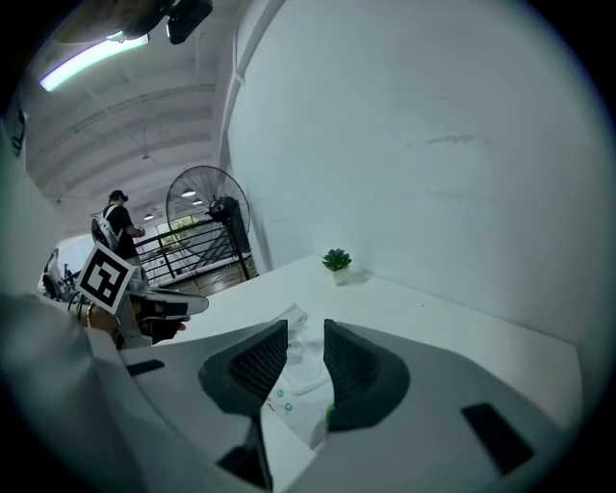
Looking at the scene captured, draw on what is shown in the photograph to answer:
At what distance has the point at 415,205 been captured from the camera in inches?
9.43

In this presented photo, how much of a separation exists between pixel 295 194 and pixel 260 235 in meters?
0.788

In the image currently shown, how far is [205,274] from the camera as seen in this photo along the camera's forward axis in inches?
104.22

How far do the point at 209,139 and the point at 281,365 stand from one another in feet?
17.248

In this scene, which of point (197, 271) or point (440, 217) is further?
point (197, 271)

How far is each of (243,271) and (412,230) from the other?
1.168 m

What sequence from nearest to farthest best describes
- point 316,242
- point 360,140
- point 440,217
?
point 440,217, point 360,140, point 316,242

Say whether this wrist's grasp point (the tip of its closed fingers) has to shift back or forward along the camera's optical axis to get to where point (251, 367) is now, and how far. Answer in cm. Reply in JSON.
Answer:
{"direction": "back", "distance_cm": 4.5}

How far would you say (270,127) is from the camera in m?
0.574

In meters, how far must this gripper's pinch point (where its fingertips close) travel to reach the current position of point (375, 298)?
0.244

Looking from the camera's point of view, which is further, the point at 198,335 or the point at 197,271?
the point at 197,271

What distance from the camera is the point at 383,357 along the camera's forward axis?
5.4 centimetres

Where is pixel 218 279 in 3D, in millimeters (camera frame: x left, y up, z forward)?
(1668, -555, 2419)

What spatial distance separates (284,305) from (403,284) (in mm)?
285

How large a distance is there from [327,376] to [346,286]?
0.791ft

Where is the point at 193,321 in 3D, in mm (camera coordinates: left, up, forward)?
(292, -181, 291)

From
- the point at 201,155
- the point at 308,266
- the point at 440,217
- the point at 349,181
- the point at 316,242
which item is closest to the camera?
the point at 440,217

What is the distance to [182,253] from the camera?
2354 millimetres

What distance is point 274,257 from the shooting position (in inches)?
42.51

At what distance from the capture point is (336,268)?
341 millimetres

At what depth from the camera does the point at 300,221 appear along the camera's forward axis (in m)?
0.613

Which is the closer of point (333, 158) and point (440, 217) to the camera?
point (440, 217)

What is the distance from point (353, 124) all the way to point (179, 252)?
3.357 metres

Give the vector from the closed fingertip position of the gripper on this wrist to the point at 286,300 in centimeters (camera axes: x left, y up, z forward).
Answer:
(4.8, -7.0, 23.1)

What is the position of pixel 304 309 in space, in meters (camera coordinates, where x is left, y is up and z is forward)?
(0.010, -0.129, 0.300)

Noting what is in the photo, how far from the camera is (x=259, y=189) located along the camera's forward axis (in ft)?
3.085

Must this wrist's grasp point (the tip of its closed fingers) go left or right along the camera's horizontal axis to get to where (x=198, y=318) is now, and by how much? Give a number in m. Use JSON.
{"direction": "left", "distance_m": 0.276}
